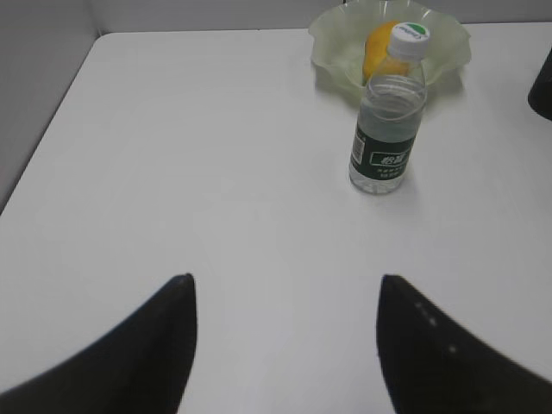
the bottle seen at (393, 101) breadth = 5 cm
